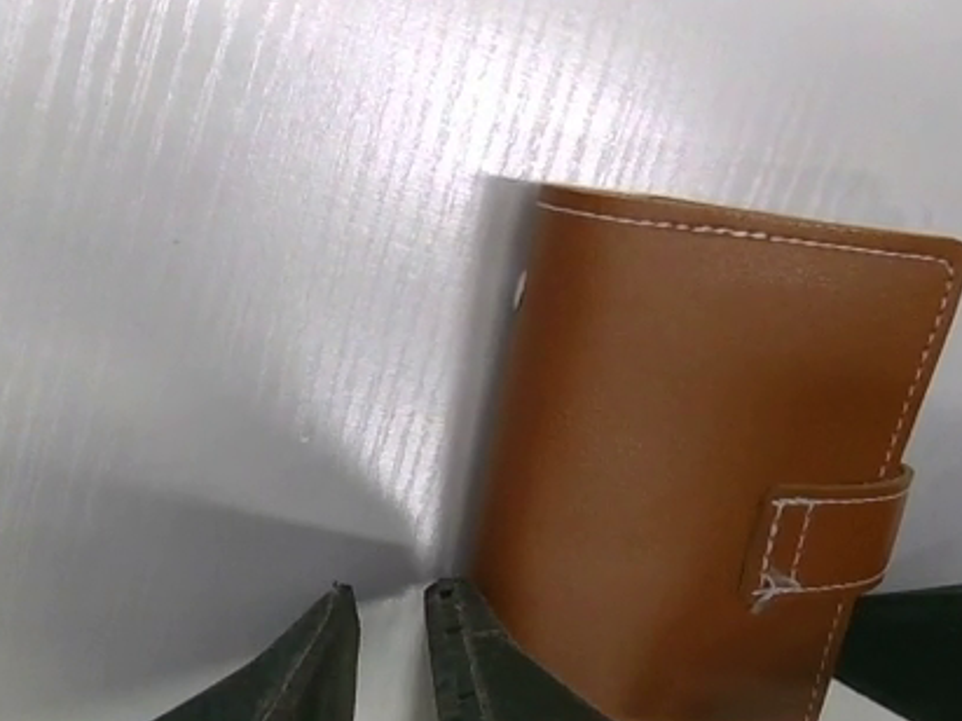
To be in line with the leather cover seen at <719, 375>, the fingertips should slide 0.052 metres to the right.
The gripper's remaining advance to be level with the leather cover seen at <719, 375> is 0.020 metres.
